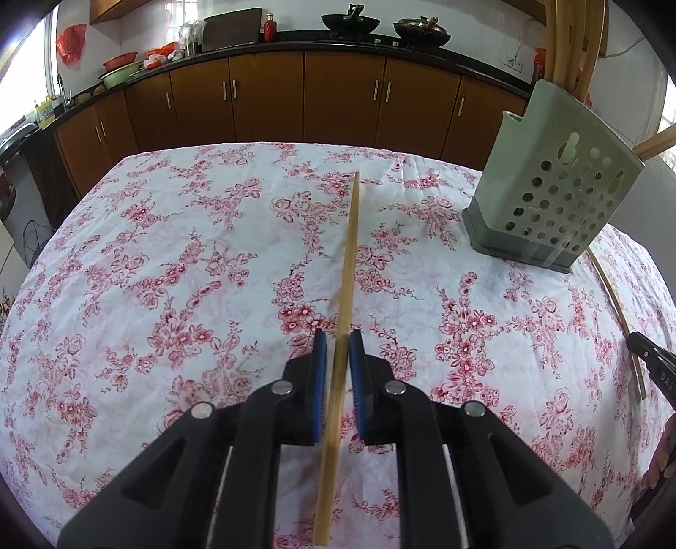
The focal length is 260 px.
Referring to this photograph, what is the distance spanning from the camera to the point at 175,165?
0.800 ft

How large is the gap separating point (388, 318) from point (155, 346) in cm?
13.5

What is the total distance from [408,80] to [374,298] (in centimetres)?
127.0

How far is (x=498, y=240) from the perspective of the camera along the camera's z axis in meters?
0.18

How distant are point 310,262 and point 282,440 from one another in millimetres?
115

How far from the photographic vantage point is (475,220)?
19.3 cm

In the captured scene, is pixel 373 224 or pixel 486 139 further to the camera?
pixel 486 139

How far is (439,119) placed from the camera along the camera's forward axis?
107.9cm

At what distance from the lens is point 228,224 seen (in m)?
0.18

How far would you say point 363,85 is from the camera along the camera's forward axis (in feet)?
3.25

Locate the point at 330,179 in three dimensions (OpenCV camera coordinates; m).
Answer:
(-0.006, -0.090, 0.230)

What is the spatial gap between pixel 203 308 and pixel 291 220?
91mm

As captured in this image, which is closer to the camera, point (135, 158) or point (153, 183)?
point (153, 183)

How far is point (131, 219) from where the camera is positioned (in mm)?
180

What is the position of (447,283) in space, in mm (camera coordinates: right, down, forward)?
(74, 5, 163)

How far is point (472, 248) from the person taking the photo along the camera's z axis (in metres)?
0.19

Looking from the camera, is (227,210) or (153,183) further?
(153,183)

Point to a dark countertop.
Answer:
(382,47)
